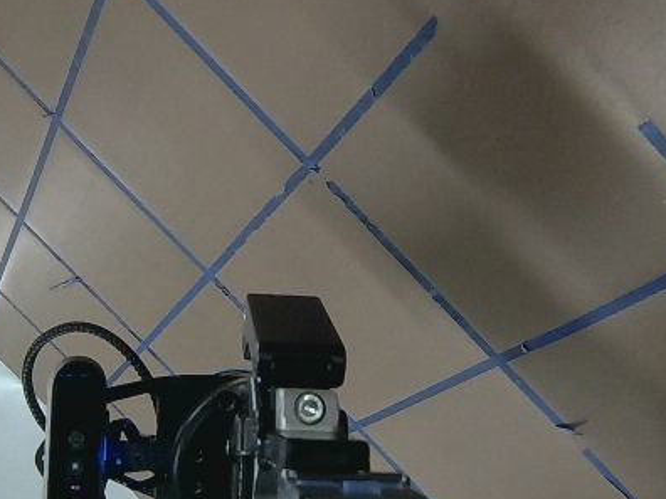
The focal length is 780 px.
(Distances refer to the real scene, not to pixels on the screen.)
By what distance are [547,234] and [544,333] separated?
0.10 meters

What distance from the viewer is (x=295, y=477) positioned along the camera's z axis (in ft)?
0.65

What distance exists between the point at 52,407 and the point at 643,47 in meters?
0.39

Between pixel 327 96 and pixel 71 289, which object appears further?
pixel 71 289

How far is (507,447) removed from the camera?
76.0 cm

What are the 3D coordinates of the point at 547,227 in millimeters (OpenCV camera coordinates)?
(157, -16, 592)

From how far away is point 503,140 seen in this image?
1.867 feet

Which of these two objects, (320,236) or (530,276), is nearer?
(530,276)

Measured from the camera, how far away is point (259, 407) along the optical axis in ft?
0.76

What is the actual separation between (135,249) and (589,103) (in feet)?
1.89

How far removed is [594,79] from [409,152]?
15.5cm

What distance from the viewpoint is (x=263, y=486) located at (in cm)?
24.4

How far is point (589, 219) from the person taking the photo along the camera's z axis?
568 millimetres

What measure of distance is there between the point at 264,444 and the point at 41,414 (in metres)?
0.17

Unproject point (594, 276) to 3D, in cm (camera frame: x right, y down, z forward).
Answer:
(19.3, 2.0, 59.3)

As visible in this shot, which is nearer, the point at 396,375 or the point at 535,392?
the point at 535,392

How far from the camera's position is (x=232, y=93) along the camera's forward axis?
2.250 ft

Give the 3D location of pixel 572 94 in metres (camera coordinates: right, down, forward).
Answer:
(0.153, -0.099, 0.522)

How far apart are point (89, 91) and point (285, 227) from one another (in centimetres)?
24.9

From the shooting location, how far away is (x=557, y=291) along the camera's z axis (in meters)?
0.62

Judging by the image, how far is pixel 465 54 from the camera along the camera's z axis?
54.7 cm

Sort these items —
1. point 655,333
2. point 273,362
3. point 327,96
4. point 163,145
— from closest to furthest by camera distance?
point 273,362
point 655,333
point 327,96
point 163,145

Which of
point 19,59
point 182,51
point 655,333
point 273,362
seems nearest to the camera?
point 273,362
